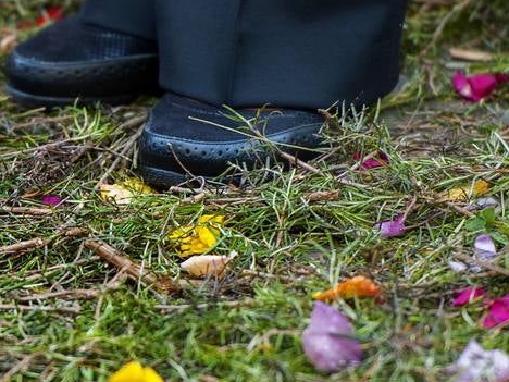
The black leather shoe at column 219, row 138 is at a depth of 189 centimeters.
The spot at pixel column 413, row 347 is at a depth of 161 centimeters.
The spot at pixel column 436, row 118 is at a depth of 201 centimeters.
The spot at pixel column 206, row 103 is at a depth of 195 centimeters.
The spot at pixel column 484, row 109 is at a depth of 203 centimeters.
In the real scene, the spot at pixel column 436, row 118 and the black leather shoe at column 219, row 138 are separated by 23 centimeters, point to point.
